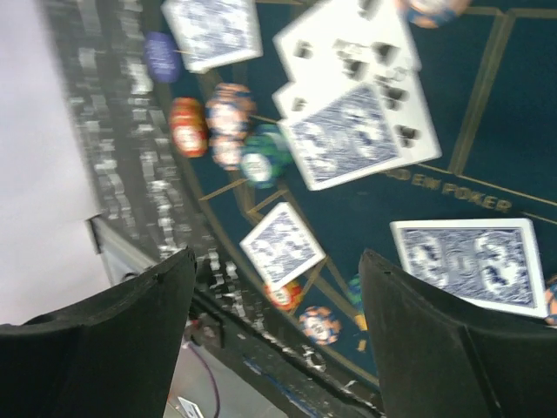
distance gripper fingertips→the card located at (281,248)?
1. 420 mm
2. 89 mm
3. 193 mm
4. 913 mm
3
